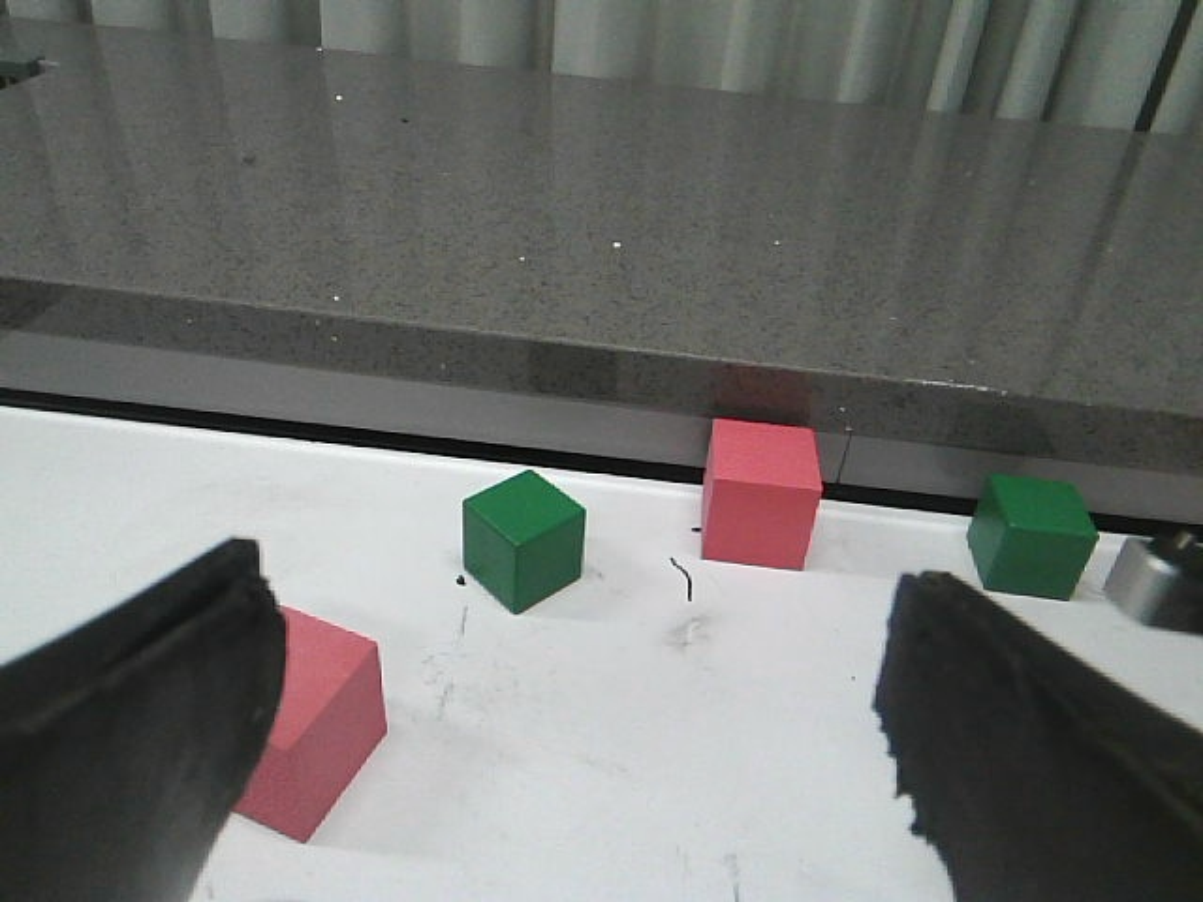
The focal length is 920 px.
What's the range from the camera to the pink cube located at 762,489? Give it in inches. Around 19.9 inches.
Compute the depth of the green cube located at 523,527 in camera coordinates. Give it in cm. The camera is 47.8 centimetres from the green cube located at 523,527.
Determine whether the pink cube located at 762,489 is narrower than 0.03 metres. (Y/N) N.
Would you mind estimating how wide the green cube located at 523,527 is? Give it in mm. Somewhere near 72 millimetres.
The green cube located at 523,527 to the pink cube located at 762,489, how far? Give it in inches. Looks like 5.2 inches.
